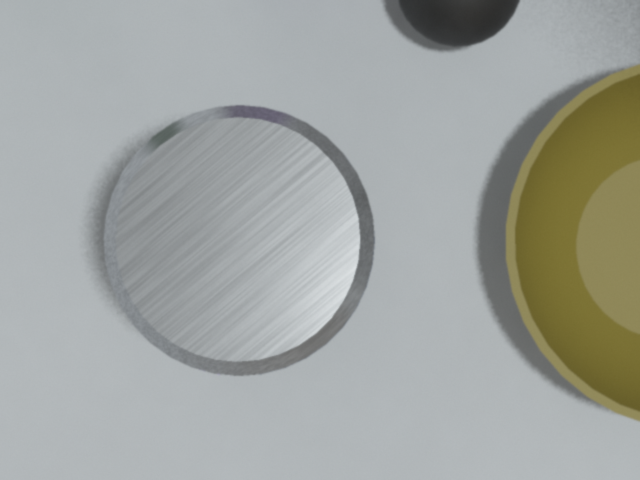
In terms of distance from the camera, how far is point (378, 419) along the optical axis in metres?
0.47

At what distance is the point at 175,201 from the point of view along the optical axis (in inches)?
14.44

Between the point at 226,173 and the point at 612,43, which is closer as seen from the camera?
the point at 226,173

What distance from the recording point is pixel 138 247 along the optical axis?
36.6 centimetres

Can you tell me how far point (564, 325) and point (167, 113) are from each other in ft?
0.51

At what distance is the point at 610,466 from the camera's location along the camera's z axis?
469 millimetres

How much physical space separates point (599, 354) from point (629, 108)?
3.28 inches

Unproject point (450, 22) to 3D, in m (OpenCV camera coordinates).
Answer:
(0.043, -0.071, 0.444)

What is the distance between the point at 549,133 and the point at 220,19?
0.12 m

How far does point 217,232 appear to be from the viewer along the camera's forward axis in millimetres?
366

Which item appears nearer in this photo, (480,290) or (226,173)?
(226,173)

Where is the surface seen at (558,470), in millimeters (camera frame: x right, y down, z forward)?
(83, 80, 470)

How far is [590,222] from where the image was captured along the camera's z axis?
1.542 ft

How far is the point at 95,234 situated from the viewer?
0.48m

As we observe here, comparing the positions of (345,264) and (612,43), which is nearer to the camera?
(345,264)

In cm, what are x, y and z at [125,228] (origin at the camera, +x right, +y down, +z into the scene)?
(-5.3, -0.3, 36.7)

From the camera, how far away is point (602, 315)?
0.47m

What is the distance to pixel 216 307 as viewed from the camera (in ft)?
1.20

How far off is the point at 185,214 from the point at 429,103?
140 mm

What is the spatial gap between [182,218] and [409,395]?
0.14m

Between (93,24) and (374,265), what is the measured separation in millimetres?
131
